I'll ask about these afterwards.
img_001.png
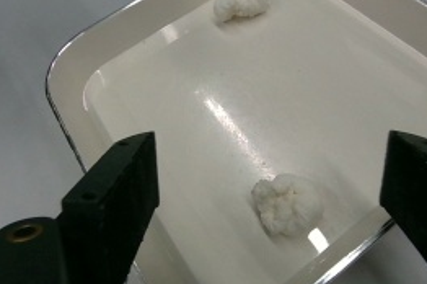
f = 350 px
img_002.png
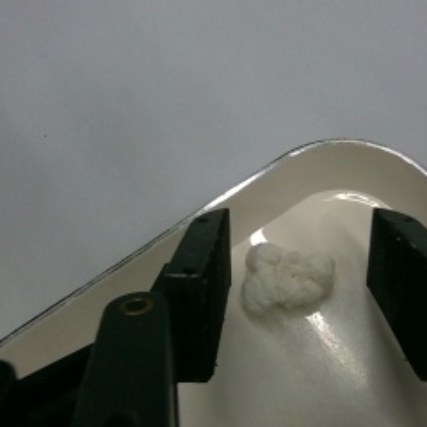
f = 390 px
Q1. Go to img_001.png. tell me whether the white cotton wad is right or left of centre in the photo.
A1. right

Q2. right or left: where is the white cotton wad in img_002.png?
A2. right

